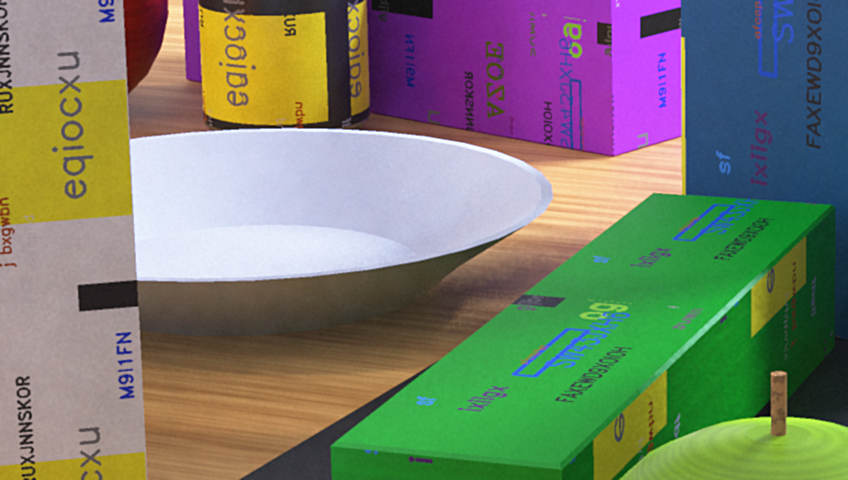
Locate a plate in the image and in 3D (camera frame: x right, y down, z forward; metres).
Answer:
[311, 224], at (-0.031, -0.004, 0.899)

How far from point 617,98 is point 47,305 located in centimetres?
45.5

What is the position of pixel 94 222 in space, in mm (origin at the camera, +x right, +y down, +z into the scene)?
(-56, -3, 545)

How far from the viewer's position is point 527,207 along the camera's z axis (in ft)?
2.768

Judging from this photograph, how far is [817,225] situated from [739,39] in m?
0.062

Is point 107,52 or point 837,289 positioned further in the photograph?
point 837,289

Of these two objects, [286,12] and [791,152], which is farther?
[286,12]

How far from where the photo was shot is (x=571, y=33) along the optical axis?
985 mm

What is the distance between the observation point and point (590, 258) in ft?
2.405

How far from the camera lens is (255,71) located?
1.001m

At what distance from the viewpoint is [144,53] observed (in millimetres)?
1038

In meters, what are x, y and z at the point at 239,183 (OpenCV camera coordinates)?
(-0.052, -0.016, 0.914)

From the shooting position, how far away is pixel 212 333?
2.656 feet

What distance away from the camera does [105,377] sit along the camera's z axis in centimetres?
55.2

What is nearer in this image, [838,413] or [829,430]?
[829,430]

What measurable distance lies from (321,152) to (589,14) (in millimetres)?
108

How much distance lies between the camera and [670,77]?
0.999 m

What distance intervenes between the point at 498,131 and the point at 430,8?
4.6 centimetres
